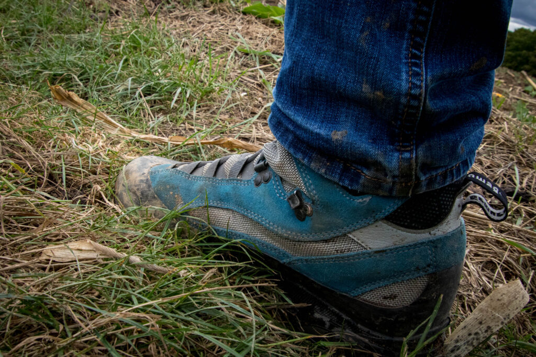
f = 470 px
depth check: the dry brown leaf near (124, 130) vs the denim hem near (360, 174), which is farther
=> the dry brown leaf
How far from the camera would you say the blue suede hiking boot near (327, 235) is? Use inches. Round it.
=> around 14 in
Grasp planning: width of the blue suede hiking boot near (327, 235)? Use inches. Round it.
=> around 4 in
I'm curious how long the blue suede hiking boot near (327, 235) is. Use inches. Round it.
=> around 11 in
